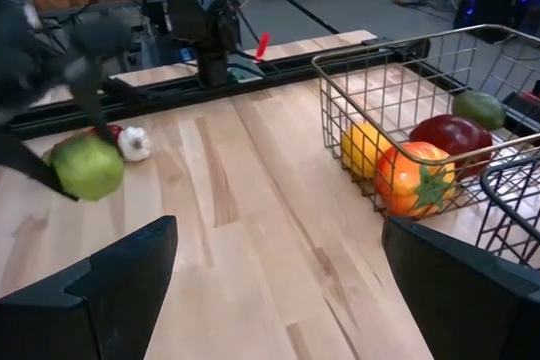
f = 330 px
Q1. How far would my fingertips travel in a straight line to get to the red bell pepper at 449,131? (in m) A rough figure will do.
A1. 0.33

